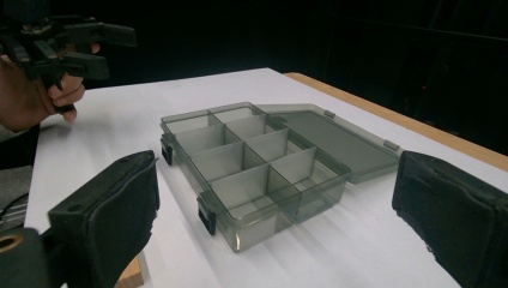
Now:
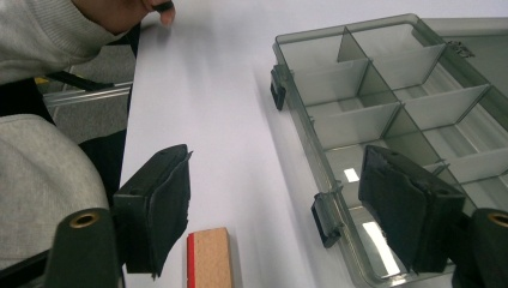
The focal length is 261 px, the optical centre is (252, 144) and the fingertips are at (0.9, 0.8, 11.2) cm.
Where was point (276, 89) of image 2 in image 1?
[165, 149]
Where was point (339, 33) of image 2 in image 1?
[205, 114]
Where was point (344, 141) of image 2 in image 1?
[217, 174]
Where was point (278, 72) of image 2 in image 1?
[165, 138]
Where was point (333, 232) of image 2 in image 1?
[211, 213]
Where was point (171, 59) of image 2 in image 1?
[74, 145]
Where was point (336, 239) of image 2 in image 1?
[214, 220]
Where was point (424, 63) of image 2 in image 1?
[259, 125]
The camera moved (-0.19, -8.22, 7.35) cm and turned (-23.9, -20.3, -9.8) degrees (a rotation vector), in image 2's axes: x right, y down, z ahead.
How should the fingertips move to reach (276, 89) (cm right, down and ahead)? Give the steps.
In image 1: (165, 149)
Lens distortion: small
Without the rotation = (165, 149) rotated by (23.9, 20.3, 9.8) degrees = (268, 29)
Shift in y = 29 - 89 = -60 px
Pixels from centre = 29 - 144 = -115 px
Depth = (focal length * move down - pixels from centre * move ahead) / shift = (261 * (-8.22) - (-115) * 7.35) / (-60) = (-2145.42 - (-845.25)) / (-60) = -1300.17 / (-60) = 21.7 cm
Right of the camera = (x - centre x) * depth / focal length = (276 - 252) * 21.7 / 261 = 2.0 cm
Down from the camera = (y - centre y) * depth / focal length = (89 - 144) * 21.7 / 261 = -4.6 cm
Offset = (right, down, depth) - fingertips = (2.0, -4.6, 21.7) - (0.9, 0.8, 11.2) = (1.1, -5.4, 10.5) cm
Would closing now pinch that exact spot? no
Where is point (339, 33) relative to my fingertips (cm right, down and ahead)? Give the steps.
In image 1: (205, 114)
Lens distortion: small
Without the rotation = (205, 114) rotated by (23.9, 20.3, 9.8) degrees = (317, -11)
Shift in y = -11 - 33 = -44 px
Pixels from centre = -11 - 144 = -155 px
Depth = (focal length * move down - pixels from centre * move ahead) / shift = (261 * (-8.22) - (-155) * 7.35) / (-44) = (-2145.42 - (-1139.25)) / (-44) = -1006.17 / (-44) = 22.9 cm
Right of the camera = (x - centre x) * depth / focal length = (339 - 252) * 22.9 / 261 = 7.6 cm
Down from the camera = (y - centre y) * depth / focal length = (33 - 144) * 22.9 / 261 = -9.7 cm
Offset = (right, down, depth) - fingertips = (7.6, -9.7, 22.9) - (0.9, 0.8, 11.2) = (6.7, -10.5, 11.7) cm
Would closing now pinch that exact spot? no
